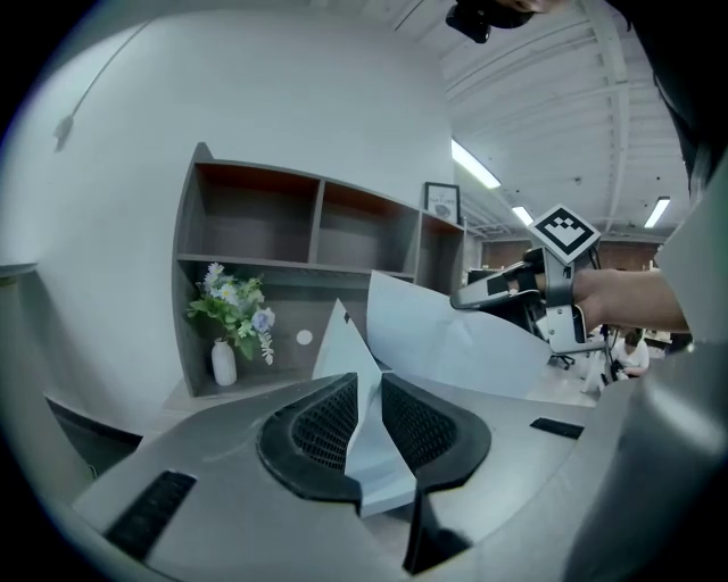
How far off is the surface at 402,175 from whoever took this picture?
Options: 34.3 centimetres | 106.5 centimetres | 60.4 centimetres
60.4 centimetres

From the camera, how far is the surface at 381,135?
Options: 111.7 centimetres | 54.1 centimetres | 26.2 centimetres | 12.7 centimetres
54.1 centimetres

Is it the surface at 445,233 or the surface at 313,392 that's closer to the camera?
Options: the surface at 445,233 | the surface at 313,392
the surface at 313,392

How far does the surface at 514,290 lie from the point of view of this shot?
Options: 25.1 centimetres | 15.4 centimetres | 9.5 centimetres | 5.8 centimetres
15.4 centimetres

